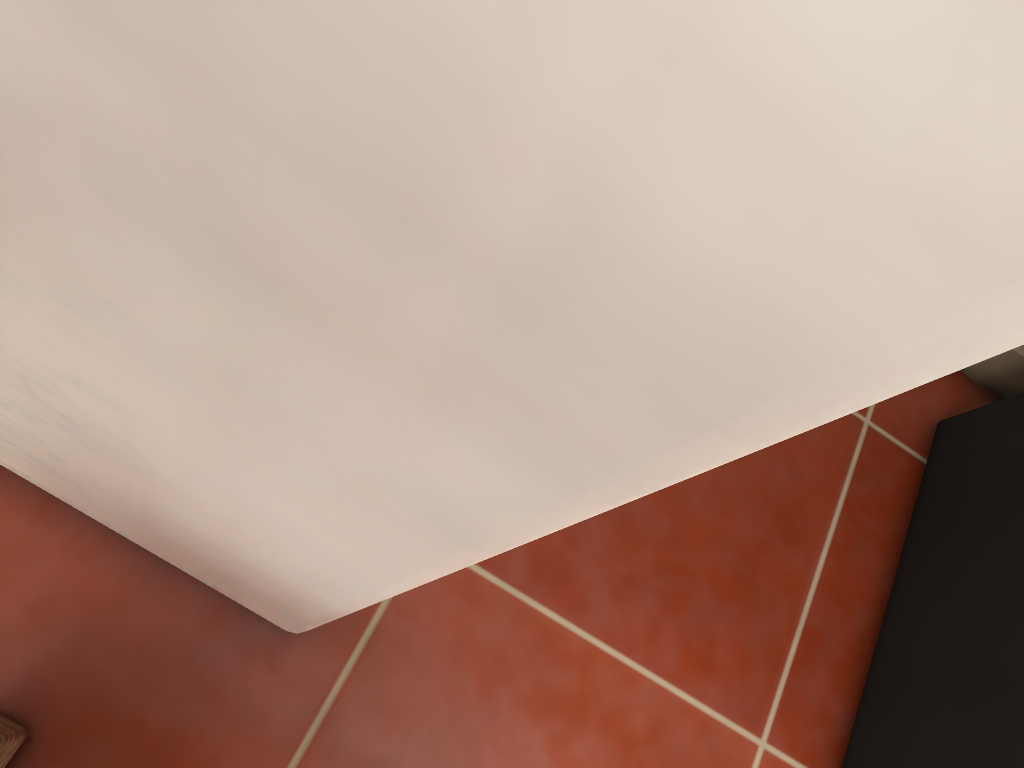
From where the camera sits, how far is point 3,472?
777mm

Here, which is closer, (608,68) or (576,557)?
(608,68)

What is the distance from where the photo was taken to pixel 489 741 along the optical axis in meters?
0.85

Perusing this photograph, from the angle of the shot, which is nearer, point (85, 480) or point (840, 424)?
point (85, 480)

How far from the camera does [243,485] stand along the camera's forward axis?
352 mm

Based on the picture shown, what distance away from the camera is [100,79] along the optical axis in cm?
14.1

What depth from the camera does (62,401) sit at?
0.38 m

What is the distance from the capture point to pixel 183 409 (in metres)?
0.29

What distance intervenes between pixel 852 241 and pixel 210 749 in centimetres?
81.5

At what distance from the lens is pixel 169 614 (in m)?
0.79

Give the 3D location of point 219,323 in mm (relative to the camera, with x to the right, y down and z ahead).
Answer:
(-72, -15, 209)

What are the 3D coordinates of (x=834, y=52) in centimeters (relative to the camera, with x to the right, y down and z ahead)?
(3.0, -3.0, 7.7)

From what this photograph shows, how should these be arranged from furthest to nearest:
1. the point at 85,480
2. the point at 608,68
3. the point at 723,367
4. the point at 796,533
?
1. the point at 796,533
2. the point at 85,480
3. the point at 723,367
4. the point at 608,68

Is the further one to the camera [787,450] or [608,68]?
[787,450]

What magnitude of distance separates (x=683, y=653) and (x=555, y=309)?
2.926ft

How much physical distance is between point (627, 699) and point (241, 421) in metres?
0.75

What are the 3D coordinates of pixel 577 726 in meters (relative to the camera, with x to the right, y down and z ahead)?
(0.068, 0.358, 0.882)

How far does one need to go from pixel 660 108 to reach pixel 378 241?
0.06 m

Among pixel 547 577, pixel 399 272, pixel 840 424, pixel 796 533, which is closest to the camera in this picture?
pixel 399 272

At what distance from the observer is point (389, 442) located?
0.22 metres

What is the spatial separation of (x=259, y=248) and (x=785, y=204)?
106 millimetres

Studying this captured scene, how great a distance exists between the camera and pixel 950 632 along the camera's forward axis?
934 mm

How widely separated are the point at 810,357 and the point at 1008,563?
966 millimetres
